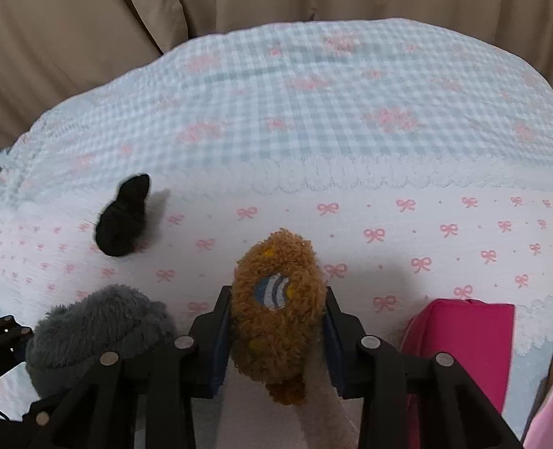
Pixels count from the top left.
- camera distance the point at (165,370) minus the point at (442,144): -13.9 centimetres
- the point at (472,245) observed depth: 14.8 centimetres
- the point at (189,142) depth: 25.0 centimetres
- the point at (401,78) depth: 25.9 centimetres
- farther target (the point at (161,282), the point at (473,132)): the point at (473,132)
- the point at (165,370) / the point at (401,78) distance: 36.1 centimetres
